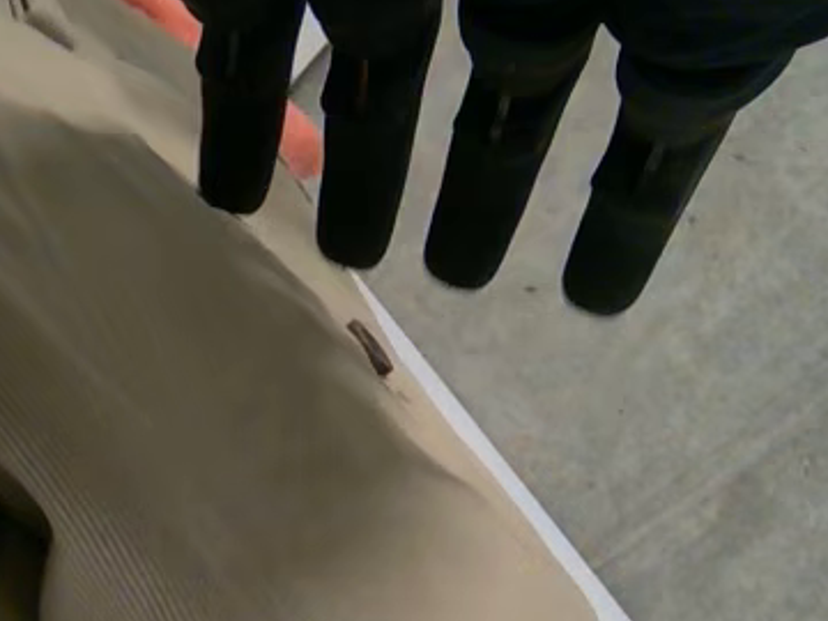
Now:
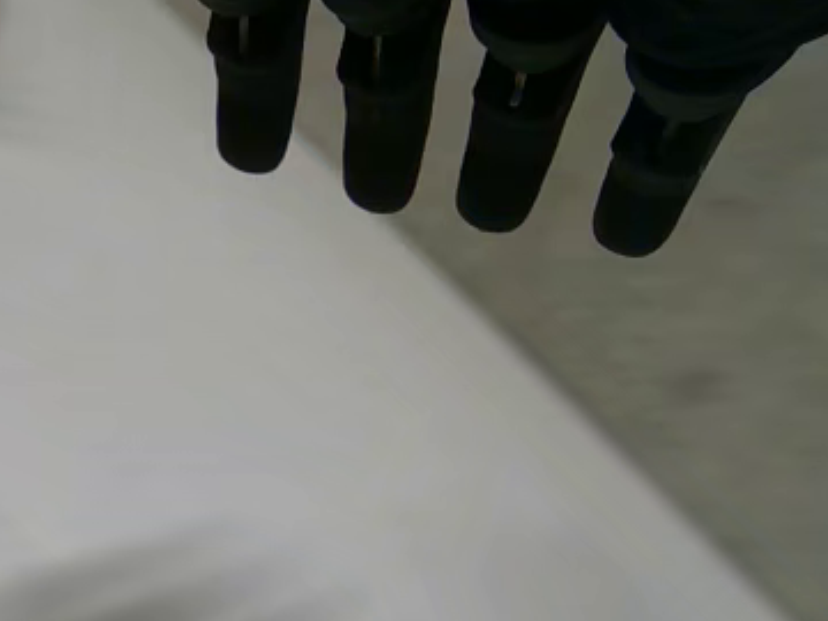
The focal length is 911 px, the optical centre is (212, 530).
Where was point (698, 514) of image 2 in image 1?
out of view
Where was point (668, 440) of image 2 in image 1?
out of view
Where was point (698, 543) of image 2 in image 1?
out of view
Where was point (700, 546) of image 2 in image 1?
out of view
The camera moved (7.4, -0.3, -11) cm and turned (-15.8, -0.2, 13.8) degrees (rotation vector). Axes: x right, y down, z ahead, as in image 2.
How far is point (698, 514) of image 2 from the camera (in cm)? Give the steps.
Same point in image 1: out of view, so can't triangulate
Depth by eye ≈ 65.6 cm
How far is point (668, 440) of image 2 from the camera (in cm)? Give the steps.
Same point in image 1: out of view, so can't triangulate
Depth by eye ≈ 66.0 cm
